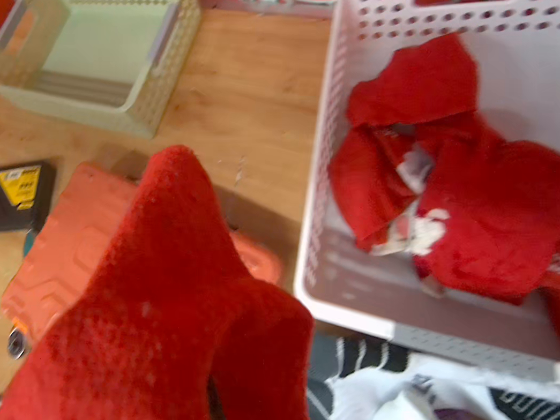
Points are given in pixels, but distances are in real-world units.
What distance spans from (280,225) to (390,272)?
0.347 ft

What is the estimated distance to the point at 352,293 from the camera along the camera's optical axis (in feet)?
1.164

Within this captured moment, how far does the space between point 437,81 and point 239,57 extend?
0.229 meters

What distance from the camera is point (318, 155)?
12.28 inches

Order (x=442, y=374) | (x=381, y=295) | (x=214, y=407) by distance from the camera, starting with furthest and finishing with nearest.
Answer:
(x=381, y=295) > (x=442, y=374) > (x=214, y=407)

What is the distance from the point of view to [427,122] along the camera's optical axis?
13.81 inches

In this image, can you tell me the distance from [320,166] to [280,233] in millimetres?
93

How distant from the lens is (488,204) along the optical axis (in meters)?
0.309

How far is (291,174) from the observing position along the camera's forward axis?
15.92 inches

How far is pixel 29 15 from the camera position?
1.563ft

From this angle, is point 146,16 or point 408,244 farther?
point 146,16

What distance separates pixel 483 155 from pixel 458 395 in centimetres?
16.8

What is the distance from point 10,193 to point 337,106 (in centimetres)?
43.3

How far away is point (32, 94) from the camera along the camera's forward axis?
1.289 feet

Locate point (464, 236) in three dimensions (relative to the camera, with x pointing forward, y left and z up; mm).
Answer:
(317, -130, -17)

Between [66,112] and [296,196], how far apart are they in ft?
1.058

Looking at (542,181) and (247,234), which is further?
(247,234)

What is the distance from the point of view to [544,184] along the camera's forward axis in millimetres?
303

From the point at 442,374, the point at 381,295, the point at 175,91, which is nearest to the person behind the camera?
the point at 442,374

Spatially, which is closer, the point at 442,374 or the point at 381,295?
the point at 442,374

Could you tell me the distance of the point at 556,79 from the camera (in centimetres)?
39.6

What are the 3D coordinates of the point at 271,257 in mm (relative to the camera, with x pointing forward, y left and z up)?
(323, 11, -37)

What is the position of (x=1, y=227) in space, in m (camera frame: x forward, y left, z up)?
(0.412, 0.374, -0.025)
